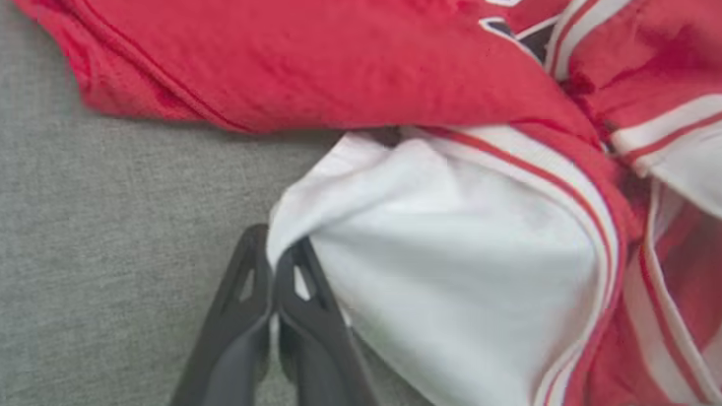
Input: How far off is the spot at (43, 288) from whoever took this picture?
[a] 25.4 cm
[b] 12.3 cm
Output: b
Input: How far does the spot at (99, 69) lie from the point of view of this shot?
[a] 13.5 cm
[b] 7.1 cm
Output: a
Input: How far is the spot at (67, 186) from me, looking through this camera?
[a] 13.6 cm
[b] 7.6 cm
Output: a
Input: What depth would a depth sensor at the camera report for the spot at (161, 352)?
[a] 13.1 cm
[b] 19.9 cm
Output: a
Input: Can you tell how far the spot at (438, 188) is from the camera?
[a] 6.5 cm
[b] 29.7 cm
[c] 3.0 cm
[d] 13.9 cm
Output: d
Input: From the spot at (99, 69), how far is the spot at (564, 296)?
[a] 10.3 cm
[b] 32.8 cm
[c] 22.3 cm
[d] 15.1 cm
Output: d
